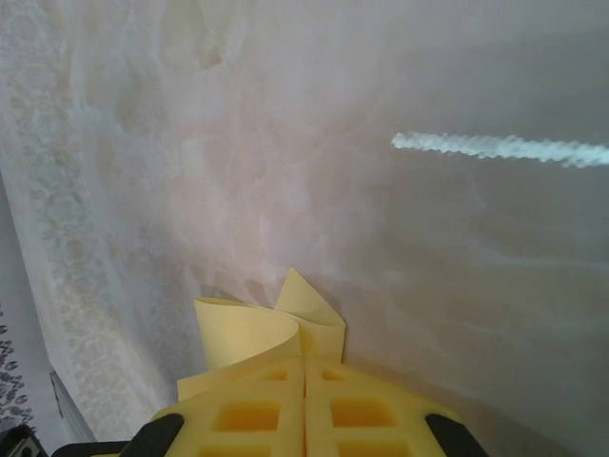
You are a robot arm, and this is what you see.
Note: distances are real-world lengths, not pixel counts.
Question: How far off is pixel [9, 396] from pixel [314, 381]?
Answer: 64.1 cm

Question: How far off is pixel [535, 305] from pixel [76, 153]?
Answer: 23.5 cm

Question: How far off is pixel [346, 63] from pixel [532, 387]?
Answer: 6.9 cm

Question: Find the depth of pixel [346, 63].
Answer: 7.5 cm

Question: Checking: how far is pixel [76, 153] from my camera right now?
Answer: 21.3 cm

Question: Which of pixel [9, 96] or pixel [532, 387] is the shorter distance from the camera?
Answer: pixel [532, 387]

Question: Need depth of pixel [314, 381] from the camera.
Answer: 7.6 cm

